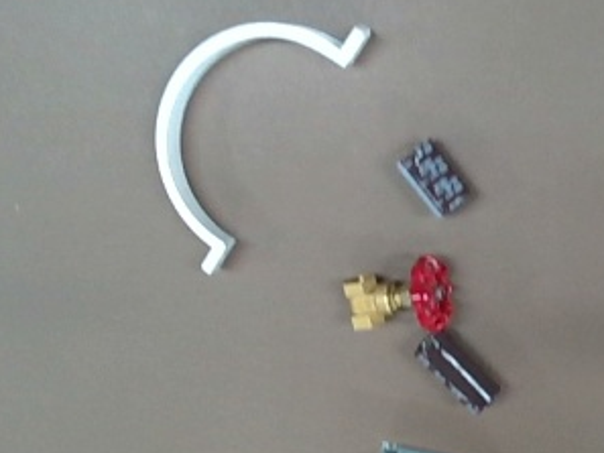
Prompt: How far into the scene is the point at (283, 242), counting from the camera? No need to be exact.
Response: 58 centimetres

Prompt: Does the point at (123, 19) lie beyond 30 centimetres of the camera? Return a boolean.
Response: True

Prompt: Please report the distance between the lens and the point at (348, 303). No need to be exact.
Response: 58 centimetres

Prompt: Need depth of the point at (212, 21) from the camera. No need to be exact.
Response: 56 centimetres

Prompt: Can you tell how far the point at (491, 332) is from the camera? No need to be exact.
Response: 55 centimetres

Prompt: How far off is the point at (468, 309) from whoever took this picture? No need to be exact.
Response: 55 centimetres

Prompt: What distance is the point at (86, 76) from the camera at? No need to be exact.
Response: 59 centimetres

